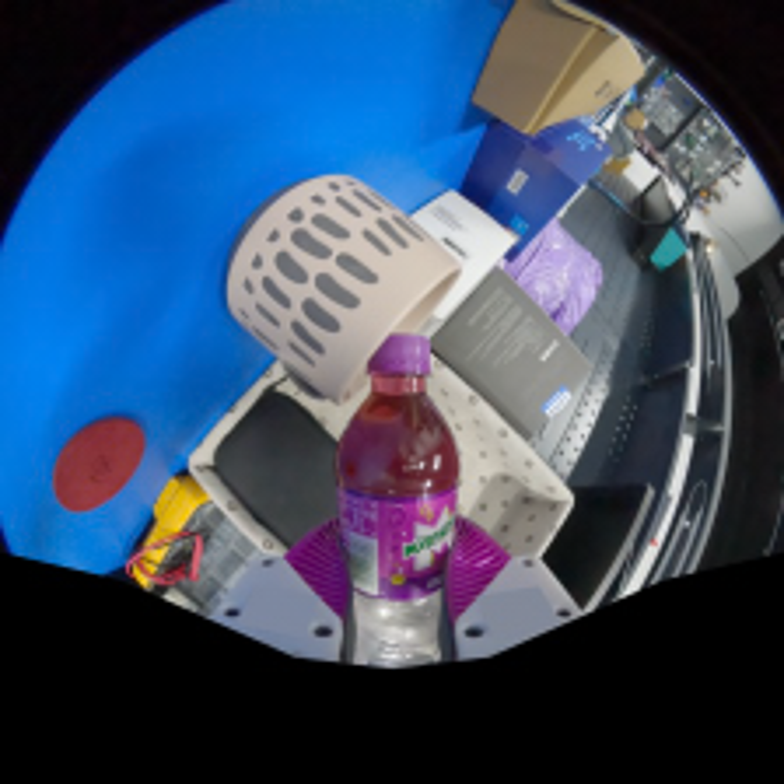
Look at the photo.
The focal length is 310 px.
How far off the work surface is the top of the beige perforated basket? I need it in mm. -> 89
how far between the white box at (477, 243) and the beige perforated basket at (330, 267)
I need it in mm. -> 220
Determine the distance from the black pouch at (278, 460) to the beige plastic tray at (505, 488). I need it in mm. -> 277
